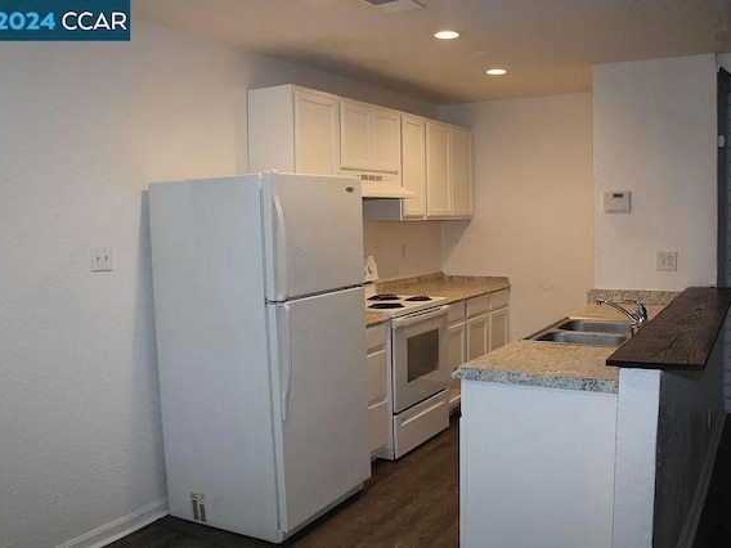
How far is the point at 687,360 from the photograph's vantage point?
210 cm

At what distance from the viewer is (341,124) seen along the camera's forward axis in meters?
4.06

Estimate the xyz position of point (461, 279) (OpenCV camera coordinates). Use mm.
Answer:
(807, 49, 5939)

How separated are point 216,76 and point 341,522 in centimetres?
231

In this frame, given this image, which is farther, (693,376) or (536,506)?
(693,376)

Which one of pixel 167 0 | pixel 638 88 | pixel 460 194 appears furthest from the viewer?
pixel 460 194

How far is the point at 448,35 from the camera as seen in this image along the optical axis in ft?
11.7

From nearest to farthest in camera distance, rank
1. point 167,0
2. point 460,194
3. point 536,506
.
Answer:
point 536,506 < point 167,0 < point 460,194

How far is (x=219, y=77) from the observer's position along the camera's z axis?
3.69m

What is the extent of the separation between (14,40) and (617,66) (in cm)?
330

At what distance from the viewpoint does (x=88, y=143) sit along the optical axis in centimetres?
306

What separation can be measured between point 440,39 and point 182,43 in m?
1.30

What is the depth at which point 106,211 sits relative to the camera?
3.14 meters

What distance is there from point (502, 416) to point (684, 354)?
0.62 m

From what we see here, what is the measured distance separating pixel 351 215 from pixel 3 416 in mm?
1742

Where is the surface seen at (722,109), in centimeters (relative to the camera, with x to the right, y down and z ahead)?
(227, -105, 447)

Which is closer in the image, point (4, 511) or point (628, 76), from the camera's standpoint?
point (4, 511)

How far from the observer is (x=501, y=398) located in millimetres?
2414

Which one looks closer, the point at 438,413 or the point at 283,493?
the point at 283,493

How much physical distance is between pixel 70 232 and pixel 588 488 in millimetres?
2257

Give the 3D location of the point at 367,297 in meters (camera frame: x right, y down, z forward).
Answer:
(0.01, 0.16, 4.77)

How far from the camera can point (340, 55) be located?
401 cm

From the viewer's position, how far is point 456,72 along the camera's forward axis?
4.54 metres
